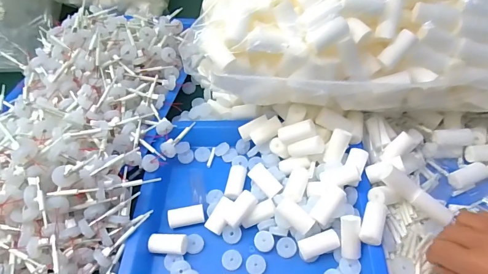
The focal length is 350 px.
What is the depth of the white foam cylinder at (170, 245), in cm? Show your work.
Endpoints: (147, 242), (187, 245)
True size ≈ 4.3 cm
Size in the image = √((187 - 147)² + (245 - 242)²) = 40 px
Distance from the camera = focal length · true size / size in the image = 350 · 4.3 / 40 = 37.6 cm
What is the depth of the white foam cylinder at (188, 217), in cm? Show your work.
Endpoints: (167, 220), (204, 213)
True size ≈ 4.3 cm
Size in the image = √((204 - 167)² + (220 - 213)²) = 38 px
Distance from the camera = focal length · true size / size in the image = 350 · 4.3 / 38 = 39.6 cm
